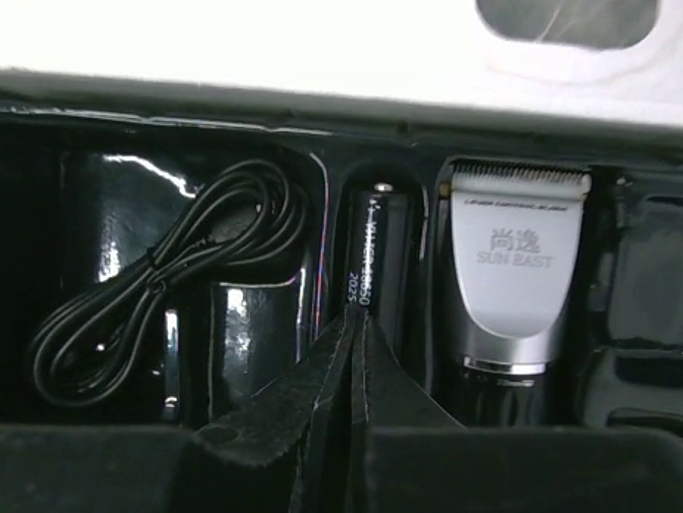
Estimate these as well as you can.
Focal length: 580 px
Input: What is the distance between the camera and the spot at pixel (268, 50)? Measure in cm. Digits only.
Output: 14.2
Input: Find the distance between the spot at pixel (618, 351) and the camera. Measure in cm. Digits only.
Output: 16.1
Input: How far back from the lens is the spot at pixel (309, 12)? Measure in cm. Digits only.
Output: 14.1
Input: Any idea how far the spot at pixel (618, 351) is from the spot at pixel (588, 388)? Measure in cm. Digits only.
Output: 1.4
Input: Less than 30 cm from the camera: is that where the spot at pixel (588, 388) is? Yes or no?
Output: Yes
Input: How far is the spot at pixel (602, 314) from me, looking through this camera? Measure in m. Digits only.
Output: 0.163
